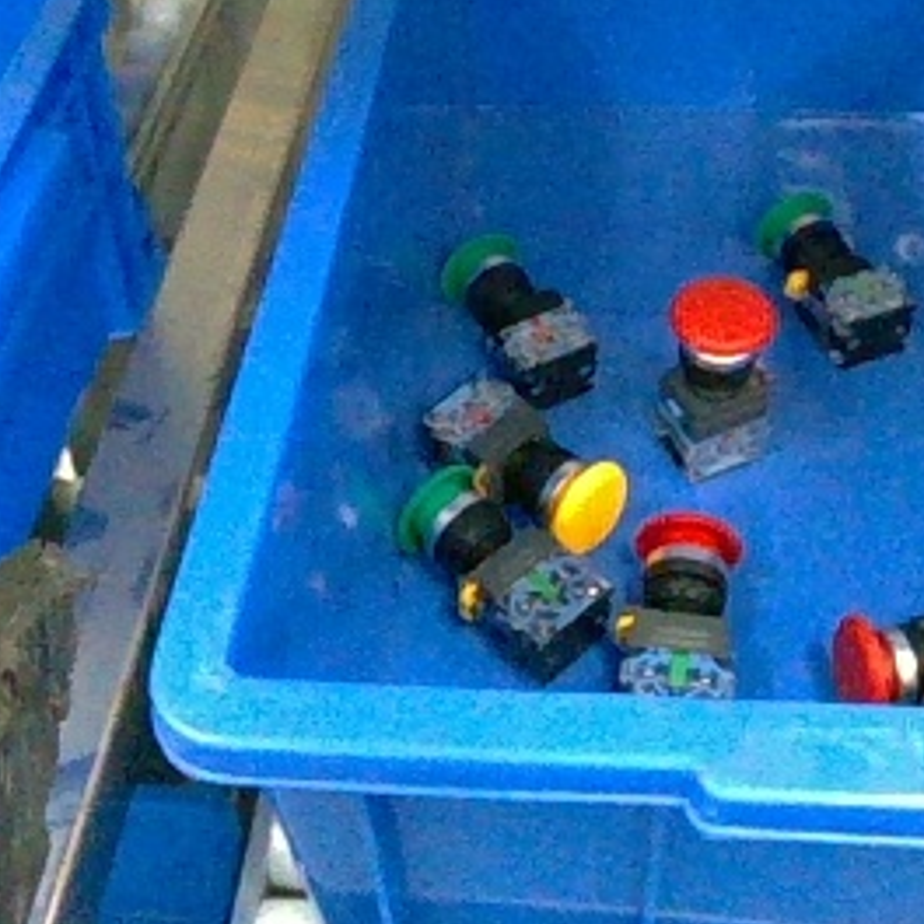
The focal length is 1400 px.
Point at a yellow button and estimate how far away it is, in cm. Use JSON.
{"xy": [593, 495], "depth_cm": 50.6}
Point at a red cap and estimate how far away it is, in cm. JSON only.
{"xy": [726, 320], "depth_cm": 50.8}
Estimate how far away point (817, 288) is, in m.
0.599
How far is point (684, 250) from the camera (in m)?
0.654
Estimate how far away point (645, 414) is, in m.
0.573
